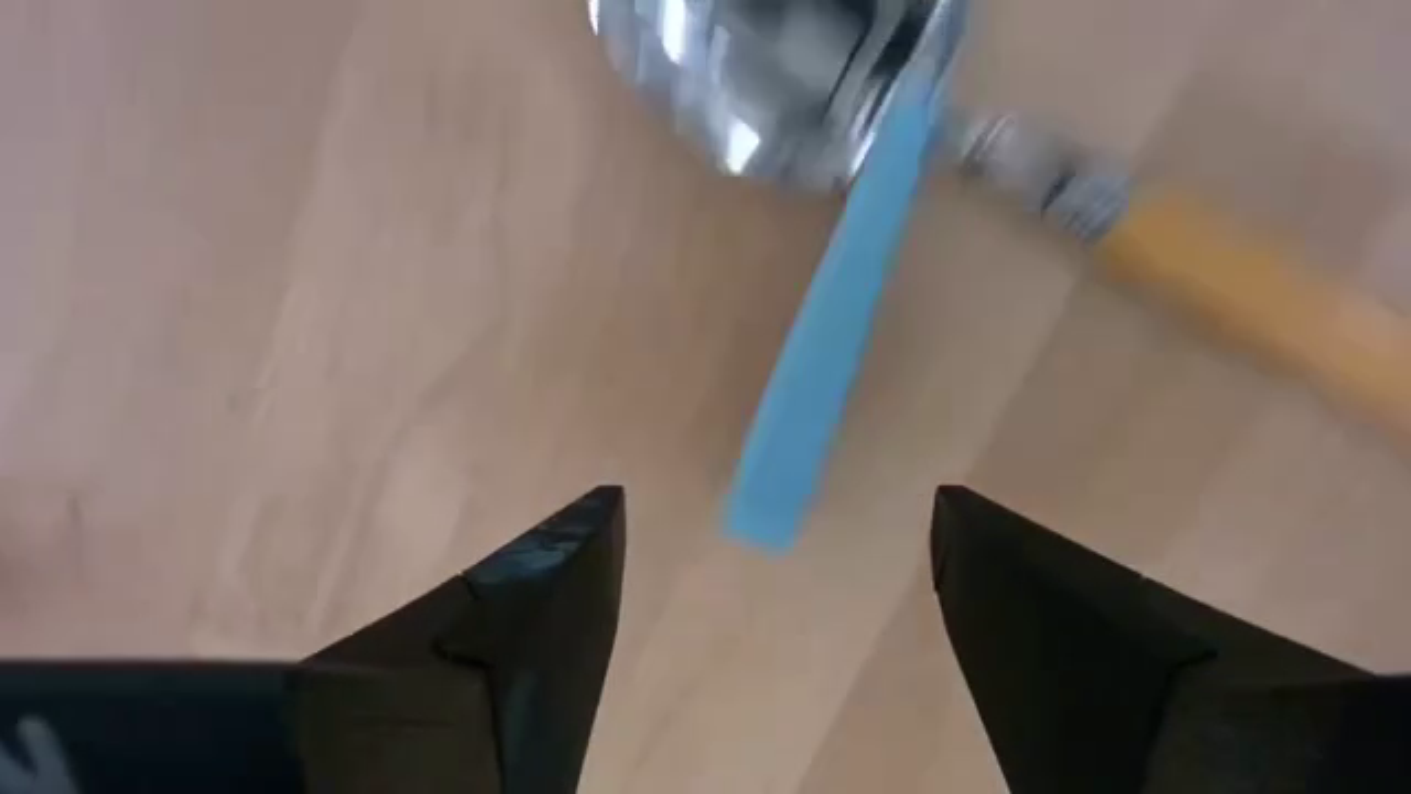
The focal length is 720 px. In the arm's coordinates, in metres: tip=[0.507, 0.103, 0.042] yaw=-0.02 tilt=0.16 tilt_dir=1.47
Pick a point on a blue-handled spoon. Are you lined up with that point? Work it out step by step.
Blue-handled spoon: at (827, 331)
Going straight down, the gripper lands at: (763, 476)
Gap right in the picture ≈ 0.010 m
Gap up in the picture ≈ 0.027 m
Picture right, in the arm's axes = (cos(yaw), sin(yaw)) = (cos(-0.02), sin(-0.02)) = (1.000, -0.020)
Picture up, in the arm's axes = (-sin(yaw), cos(yaw)) = (0.020, 1.000)
Move = gap right · picture right + gap up · picture up = 0.010 · (1.000, -0.020) + 0.027 · (0.020, 1.000) = (0.011, 0.027) m
New position = tip + move = (0.507, 0.103) + (0.011, 0.027) = (0.518, 0.130) m
Distance to move = √(0.011² + 0.027²) = 0.029 m
Lined up (within 0.02 m)? 0.029 ≥ 0.02, so no
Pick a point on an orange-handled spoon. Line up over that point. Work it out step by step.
Orange-handled spoon: at (1279, 312)
Going straight down, the gripper lands at: (763, 476)
Gap right in the picture ≈ 0.096 m
Gap up in the picture ≈ 0.031 m
Picture right, in the arm's axes = (cos(yaw), sin(yaw)) = (cos(-0.02), sin(-0.02)) = (1.000, -0.020)
Picture up, in the arm's axes = (-sin(yaw), cos(yaw)) = (0.020, 1.000)
Move = gap right · picture right + gap up · picture up = 0.096 · (1.000, -0.020) + 0.031 · (0.020, 1.000) = (0.097, 0.029) m
New position = tip + move = (0.507, 0.103) + (0.097, 0.029) = (0.604, 0.132) m
Distance to move = √(0.097² + 0.029²) = 0.101 m
Lined up to begin with (within 0.02 m)? 0.101 ≥ 0.02, so no
